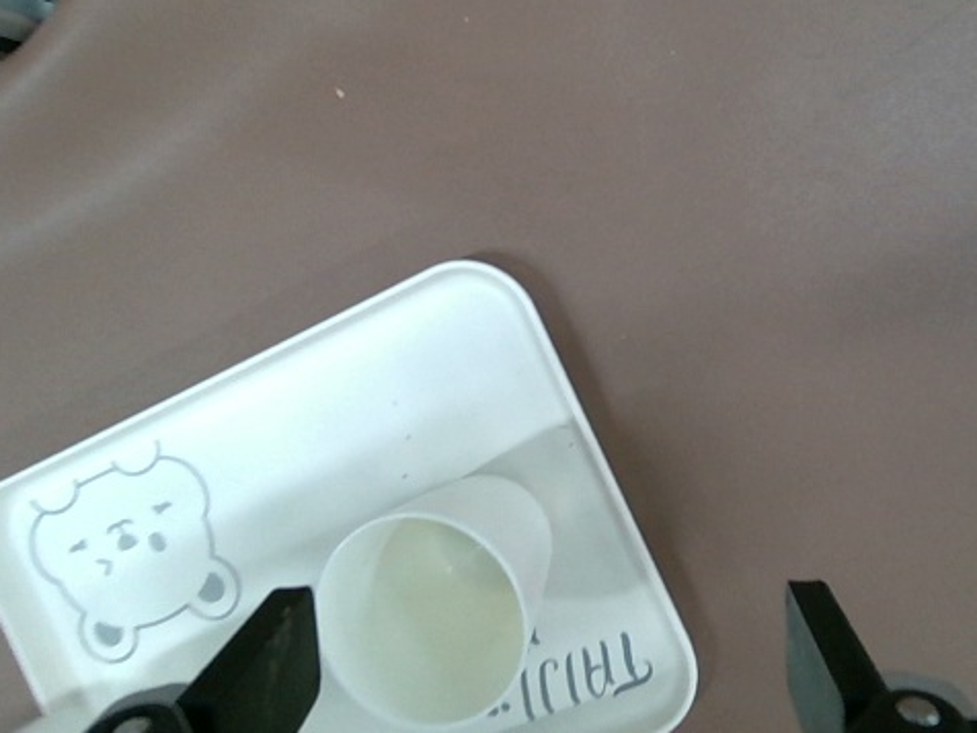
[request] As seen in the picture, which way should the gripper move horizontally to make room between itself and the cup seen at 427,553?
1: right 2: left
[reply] 1
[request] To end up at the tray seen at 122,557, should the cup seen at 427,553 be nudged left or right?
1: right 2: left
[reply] 2
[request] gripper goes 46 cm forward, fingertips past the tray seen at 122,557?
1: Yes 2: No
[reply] 1
